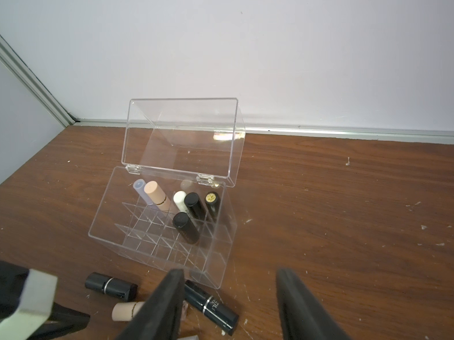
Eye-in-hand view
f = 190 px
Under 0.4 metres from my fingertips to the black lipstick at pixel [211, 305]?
Yes.
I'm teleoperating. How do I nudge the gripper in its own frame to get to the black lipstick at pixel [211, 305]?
Left 0.012 metres; down 0.153 metres; forward 0.074 metres.
